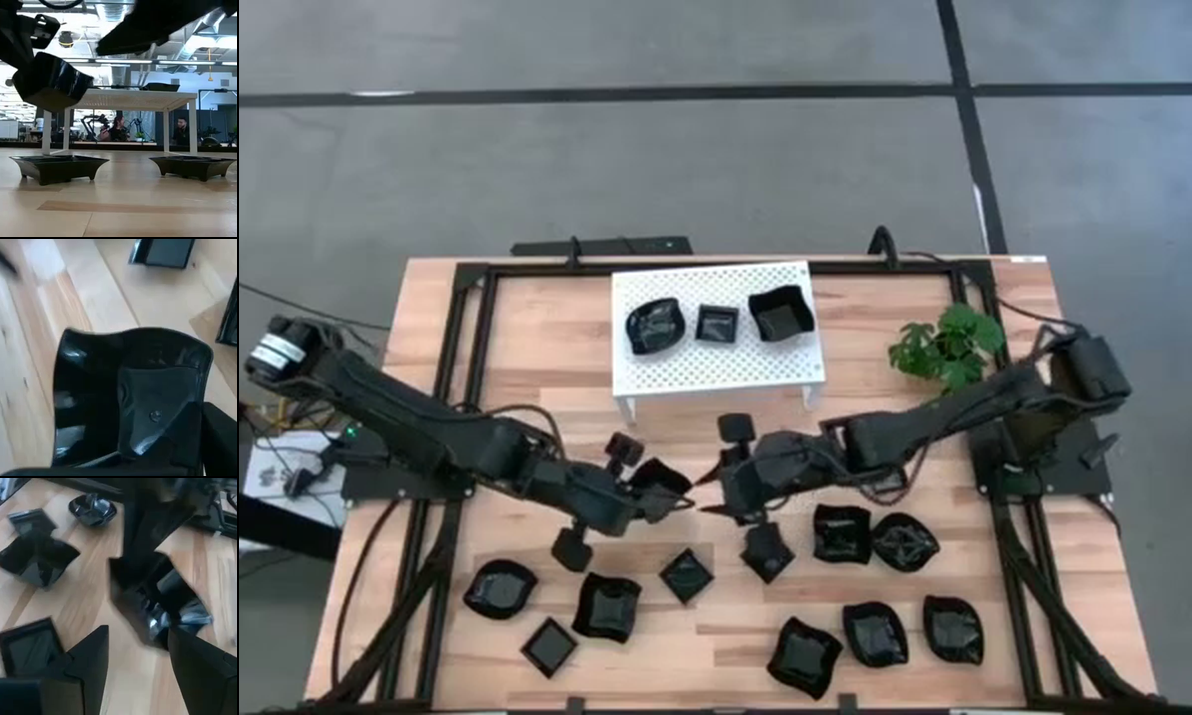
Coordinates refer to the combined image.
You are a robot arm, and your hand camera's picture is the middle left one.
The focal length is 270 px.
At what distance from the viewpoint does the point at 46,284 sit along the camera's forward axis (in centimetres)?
33.9

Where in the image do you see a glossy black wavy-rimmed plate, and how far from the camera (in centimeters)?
(109, 391), 13.1 centimeters

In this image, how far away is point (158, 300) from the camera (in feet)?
0.858

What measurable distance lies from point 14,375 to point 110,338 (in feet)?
0.725

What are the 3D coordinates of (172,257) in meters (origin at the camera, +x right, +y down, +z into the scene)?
(0.053, -0.099, 0.262)

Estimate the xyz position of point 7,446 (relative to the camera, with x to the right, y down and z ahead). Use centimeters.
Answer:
(-11.1, 9.1, 29.6)

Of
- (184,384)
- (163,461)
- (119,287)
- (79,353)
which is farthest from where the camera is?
(119,287)

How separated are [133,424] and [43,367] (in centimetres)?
20.1

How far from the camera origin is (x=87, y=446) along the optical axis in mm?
132

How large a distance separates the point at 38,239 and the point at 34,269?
45 mm

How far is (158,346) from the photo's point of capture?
12.2 cm

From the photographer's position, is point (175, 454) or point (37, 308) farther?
point (37, 308)

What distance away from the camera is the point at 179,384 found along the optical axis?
0.117 metres

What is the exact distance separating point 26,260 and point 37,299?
6.4 centimetres

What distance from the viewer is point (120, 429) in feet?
0.412

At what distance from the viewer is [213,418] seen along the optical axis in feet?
0.274

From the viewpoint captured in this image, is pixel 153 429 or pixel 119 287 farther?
pixel 119 287

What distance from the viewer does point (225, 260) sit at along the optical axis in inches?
9.45
